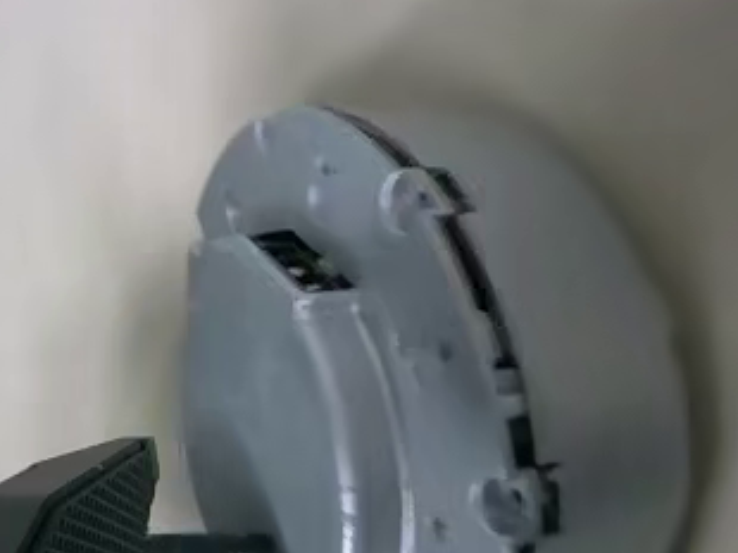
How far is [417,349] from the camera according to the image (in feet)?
0.33

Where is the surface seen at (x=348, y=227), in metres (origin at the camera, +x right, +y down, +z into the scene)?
(-0.002, -0.005, 0.110)

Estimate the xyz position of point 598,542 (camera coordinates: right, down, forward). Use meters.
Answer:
(0.024, 0.027, 0.095)

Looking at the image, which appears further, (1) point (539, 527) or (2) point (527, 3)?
(2) point (527, 3)

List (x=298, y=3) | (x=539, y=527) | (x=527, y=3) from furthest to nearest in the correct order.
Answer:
(x=298, y=3), (x=527, y=3), (x=539, y=527)

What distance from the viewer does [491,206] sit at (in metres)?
0.10

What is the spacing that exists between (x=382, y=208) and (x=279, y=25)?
0.287ft

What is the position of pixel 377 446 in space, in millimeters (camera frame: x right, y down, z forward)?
(1, 19, 105)

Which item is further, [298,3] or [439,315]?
[298,3]

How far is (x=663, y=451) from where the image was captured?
0.326 ft

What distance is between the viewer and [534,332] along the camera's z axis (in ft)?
0.30

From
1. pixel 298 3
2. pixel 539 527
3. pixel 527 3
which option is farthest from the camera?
pixel 298 3

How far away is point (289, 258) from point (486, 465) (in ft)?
0.13

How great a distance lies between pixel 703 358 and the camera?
0.10m

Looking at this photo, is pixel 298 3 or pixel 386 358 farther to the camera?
pixel 298 3

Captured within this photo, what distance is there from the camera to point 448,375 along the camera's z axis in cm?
9.5

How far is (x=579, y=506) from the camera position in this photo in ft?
0.30

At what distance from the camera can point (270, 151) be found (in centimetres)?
12.6

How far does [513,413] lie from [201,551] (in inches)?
2.69

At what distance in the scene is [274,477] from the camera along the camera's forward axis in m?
0.12

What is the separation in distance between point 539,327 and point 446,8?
0.06 meters

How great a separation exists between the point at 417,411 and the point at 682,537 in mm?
36
